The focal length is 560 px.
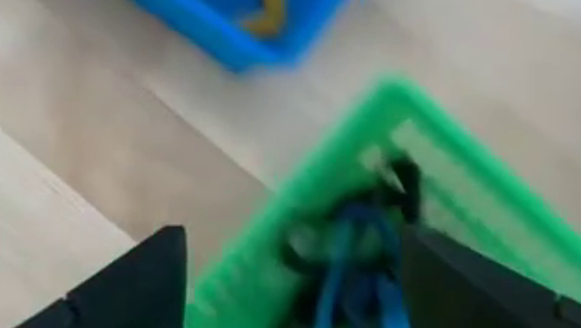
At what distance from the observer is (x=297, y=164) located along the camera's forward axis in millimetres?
224

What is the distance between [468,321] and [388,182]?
116 millimetres

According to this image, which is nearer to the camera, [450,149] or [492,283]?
[492,283]

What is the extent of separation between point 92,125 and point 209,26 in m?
0.070

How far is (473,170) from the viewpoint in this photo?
0.595ft

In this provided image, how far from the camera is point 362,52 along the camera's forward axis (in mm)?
239

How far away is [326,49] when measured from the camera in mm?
236

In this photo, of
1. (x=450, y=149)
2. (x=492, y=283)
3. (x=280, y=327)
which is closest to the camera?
(x=492, y=283)

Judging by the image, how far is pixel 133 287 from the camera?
7.5cm

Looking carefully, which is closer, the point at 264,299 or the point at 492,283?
the point at 492,283

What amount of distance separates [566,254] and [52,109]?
0.612ft

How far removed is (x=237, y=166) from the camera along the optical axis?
219mm

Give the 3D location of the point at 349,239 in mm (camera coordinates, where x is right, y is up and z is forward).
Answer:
(20, -26, 199)

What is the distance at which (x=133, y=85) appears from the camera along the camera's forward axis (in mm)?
217

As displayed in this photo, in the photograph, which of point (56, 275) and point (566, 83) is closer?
point (56, 275)

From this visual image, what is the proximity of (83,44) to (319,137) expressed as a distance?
0.332 ft

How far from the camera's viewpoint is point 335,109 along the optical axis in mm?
232

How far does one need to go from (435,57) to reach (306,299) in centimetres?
11.9

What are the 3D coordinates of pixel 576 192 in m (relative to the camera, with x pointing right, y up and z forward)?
(0.120, -0.012, 0.246)

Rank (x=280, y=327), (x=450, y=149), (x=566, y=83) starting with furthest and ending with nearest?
1. (x=566, y=83)
2. (x=280, y=327)
3. (x=450, y=149)

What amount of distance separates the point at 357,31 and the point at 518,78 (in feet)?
0.242

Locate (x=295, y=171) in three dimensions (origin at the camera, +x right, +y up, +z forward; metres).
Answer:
(0.001, -0.003, 0.223)

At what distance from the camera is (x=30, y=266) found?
196mm
